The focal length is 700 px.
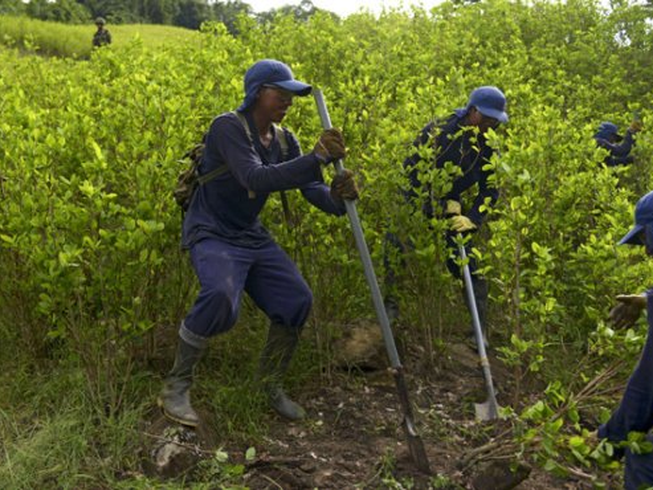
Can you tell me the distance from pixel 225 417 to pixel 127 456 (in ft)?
1.76

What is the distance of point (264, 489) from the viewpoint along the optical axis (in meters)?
3.30

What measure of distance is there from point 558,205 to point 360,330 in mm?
1461

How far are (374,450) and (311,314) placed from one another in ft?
3.31

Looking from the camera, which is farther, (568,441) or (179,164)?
(179,164)

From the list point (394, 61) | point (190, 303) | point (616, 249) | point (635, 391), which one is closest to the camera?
point (635, 391)

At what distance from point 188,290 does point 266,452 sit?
110 cm

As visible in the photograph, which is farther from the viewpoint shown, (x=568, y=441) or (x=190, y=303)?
(x=190, y=303)

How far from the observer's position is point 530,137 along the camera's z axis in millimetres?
4720

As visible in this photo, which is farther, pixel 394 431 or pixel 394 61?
pixel 394 61

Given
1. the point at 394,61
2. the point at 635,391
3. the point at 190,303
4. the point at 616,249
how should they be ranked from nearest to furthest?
the point at 635,391
the point at 616,249
the point at 190,303
the point at 394,61

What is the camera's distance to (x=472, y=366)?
476 cm

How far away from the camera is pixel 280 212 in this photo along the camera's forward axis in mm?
4374

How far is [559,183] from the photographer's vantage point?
4.71 m

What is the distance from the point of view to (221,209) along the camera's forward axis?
12.0 ft

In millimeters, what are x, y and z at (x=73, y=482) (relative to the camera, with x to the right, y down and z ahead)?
(-1198, 1126, 3273)

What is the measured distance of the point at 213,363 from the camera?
4288 mm

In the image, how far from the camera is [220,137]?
3.49 metres

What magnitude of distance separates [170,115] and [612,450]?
291 cm

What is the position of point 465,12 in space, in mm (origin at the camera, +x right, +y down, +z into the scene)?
(2255, -3772, 11345)

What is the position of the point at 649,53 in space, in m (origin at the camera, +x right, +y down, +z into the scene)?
(4.81, -2.85, 10.47)

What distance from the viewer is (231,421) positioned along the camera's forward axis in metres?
3.68

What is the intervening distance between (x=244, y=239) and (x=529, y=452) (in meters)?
1.75
